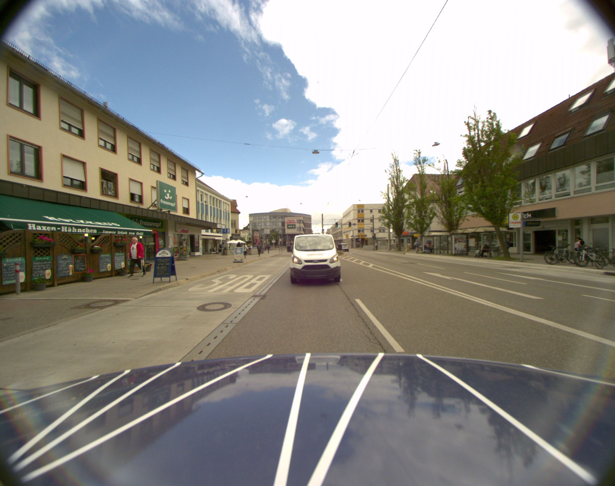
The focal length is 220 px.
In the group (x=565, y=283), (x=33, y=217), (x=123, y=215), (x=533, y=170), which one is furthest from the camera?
(x=533, y=170)

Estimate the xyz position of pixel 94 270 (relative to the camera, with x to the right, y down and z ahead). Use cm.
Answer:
(-862, 101, 868)

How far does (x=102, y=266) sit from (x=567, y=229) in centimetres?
3194

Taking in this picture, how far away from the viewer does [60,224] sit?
7859 mm

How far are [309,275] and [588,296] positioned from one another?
814cm

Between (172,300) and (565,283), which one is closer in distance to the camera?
(172,300)

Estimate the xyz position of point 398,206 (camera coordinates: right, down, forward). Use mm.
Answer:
(15387, -6727, 37044)

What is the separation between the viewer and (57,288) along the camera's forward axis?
7.52 metres

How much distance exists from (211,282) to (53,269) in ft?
16.3

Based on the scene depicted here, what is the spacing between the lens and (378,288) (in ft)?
24.9

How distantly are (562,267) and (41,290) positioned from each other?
23.0 metres

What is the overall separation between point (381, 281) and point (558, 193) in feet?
66.2

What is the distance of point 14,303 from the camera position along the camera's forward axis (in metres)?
6.00

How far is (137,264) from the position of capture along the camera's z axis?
942cm

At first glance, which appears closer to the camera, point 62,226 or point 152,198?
point 62,226

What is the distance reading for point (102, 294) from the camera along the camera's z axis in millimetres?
6891

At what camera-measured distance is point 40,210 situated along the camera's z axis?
837cm

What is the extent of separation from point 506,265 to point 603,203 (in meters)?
8.09

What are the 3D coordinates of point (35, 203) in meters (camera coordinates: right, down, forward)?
(-10.83, -1.64, 8.55)

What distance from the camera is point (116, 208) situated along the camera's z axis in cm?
1200

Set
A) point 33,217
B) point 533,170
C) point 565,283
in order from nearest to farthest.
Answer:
point 33,217, point 565,283, point 533,170

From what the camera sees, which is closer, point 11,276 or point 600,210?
point 11,276

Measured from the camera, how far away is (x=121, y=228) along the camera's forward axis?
10.5 metres
